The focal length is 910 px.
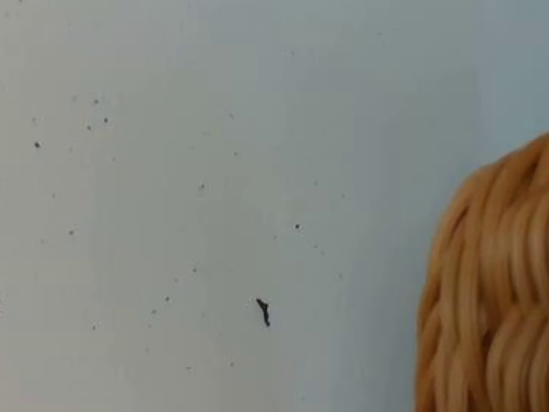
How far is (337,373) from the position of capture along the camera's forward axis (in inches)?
12.08

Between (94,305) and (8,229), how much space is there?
32 millimetres

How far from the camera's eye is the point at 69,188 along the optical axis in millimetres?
251

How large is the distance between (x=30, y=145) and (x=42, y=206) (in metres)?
0.016

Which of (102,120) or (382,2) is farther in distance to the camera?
(382,2)

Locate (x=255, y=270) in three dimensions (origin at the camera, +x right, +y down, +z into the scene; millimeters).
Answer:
(-6, 21, 288)

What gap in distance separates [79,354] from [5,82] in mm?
75

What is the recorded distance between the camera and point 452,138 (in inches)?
14.21

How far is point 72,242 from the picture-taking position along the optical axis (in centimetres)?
25.0

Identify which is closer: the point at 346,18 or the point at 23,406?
the point at 23,406

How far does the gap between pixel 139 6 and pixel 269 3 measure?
52mm

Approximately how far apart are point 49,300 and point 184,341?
0.044 metres

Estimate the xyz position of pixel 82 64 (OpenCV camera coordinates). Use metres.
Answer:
(-0.053, -0.039, 0.259)

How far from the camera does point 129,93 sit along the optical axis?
0.876ft

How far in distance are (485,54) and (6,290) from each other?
23.0cm

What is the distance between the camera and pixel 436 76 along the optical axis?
36.0 cm

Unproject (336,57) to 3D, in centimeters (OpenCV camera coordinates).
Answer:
(2.2, -5.2, 32.6)

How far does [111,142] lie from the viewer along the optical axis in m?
0.261

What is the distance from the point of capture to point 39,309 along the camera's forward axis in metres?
0.242

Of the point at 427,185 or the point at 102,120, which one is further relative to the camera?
the point at 427,185

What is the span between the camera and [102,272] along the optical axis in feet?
0.835
